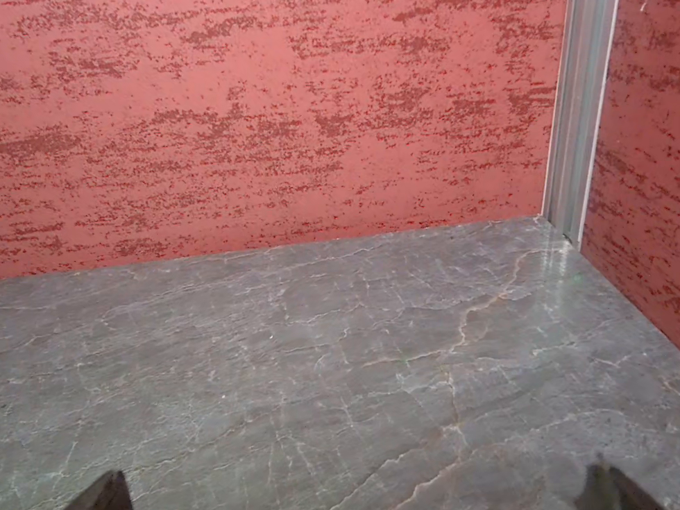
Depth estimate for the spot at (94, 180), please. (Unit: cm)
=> 47.1 cm from the camera.
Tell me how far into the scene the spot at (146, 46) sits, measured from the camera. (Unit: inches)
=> That's 16.6 in.
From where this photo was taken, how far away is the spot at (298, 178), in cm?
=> I'd estimate 49.0 cm.
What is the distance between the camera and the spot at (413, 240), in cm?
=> Looks like 49.3 cm.
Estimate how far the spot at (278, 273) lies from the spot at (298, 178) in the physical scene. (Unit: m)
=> Somewhere around 0.097 m.
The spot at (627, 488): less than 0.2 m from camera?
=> yep
